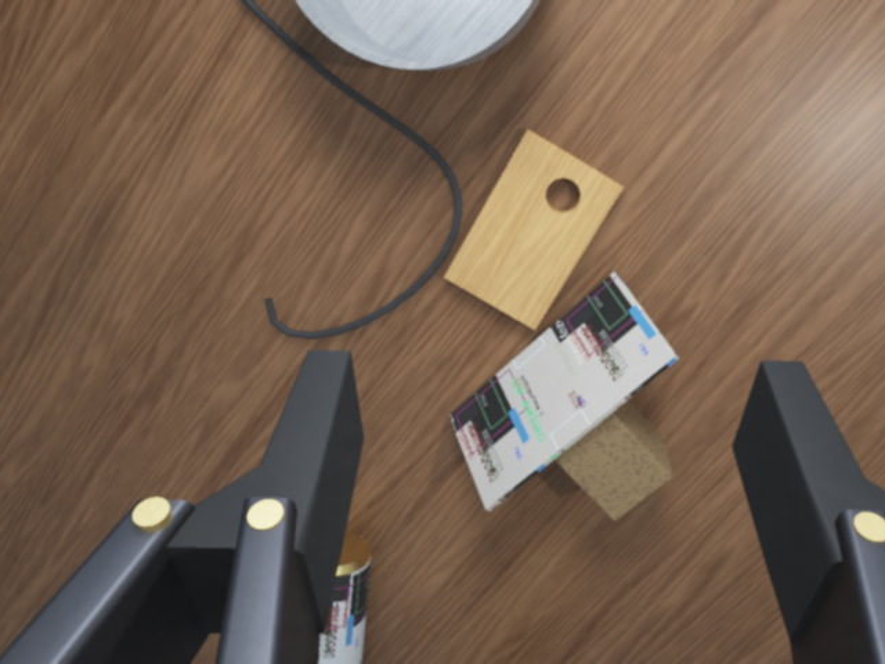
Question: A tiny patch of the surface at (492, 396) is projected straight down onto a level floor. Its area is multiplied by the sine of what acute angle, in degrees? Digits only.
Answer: 36

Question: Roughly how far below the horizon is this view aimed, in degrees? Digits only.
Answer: 71

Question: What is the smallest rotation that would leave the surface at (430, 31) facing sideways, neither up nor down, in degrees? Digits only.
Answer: 90

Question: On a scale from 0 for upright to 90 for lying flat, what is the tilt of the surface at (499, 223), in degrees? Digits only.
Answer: 90

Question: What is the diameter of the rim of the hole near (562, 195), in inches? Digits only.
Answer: 0.8

